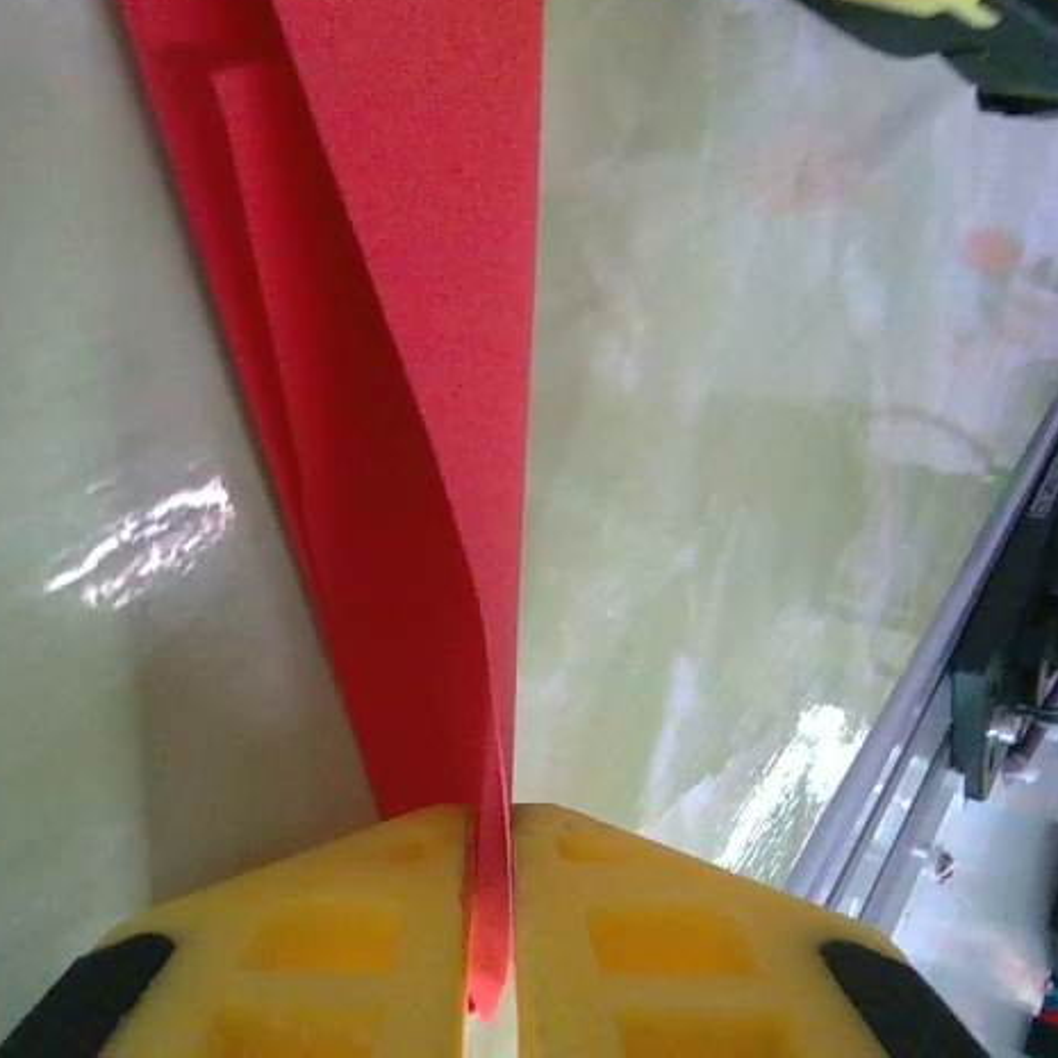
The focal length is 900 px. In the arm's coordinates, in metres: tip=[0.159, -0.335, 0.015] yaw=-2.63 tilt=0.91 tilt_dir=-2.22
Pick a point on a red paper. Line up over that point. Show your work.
Red paper: at (351, 112)
Spot straight below the gripper: (490, 790)
Offset right in the picture ≈ -0.019 m
Offset up in the picture ≈ 0.064 m
Picture right, in the arm's axes = (cos(yaw), sin(yaw)) = (cos(-2.63), sin(-2.63)) = (-0.872, -0.490)
Picture up, in the arm's axes = (-sin(yaw), cos(yaw)) = (0.490, -0.872)
Move = offset right × picture right + offset up × picture up = -0.019 × (-0.872, -0.490) + 0.064 × (0.490, -0.872) = (0.048, -0.046) m
Target = tip + move = (0.159, -0.335) + (0.048, -0.046) = (0.207, -0.381) m
Length of the move = √(0.048² + (-0.046)²) = 0.066 m
Lined up already (within 0.02 m)? 0.066 ≥ 0.02, so no
